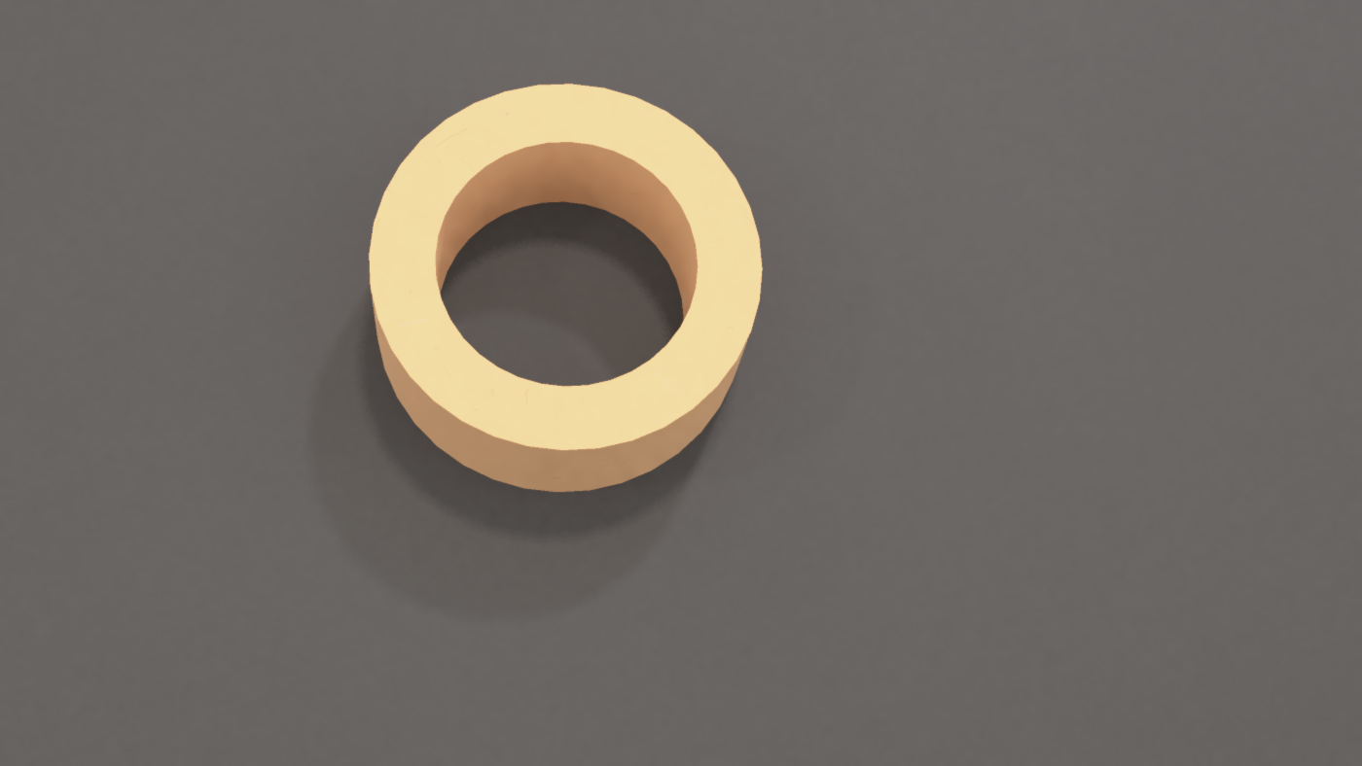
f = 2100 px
Can you tell how far pixel (x=24, y=87) is from the camera? 277 millimeters
Camera distance of pixel (x=533, y=421)? 249 millimeters
how about pixel (x=515, y=180), is it farther than 580 millimeters from the camera no
Quick one: depth of pixel (x=703, y=380)? 253 millimeters
What is the distance between the camera and pixel (x=667, y=392)? 252 millimeters
Give me the depth of pixel (x=719, y=585). 264 millimeters
Range to pixel (x=455, y=401)? 249 millimeters
How long would a straight line from pixel (x=719, y=585) to pixel (x=667, y=392) be? 28 millimeters
